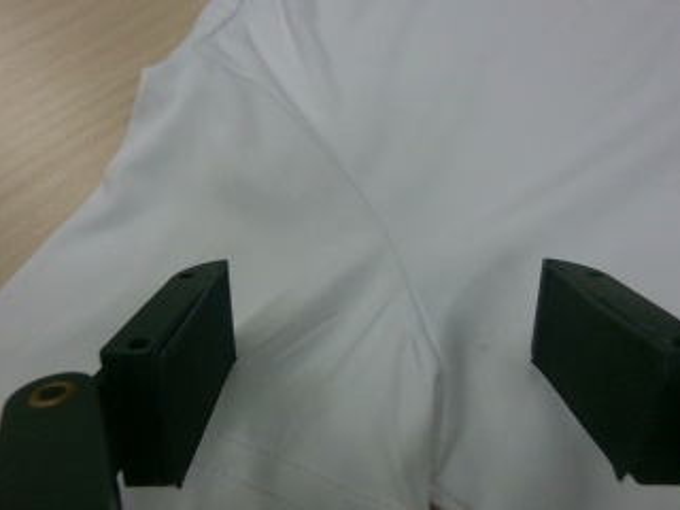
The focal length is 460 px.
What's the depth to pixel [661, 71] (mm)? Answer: 163 mm
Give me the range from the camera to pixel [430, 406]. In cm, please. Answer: 11.1 cm
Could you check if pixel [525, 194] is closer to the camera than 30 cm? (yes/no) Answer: Yes
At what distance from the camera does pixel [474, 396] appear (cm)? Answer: 11.2 cm
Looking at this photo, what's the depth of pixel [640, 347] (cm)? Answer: 6.7 cm
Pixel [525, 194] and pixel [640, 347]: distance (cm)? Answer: 8.0 cm
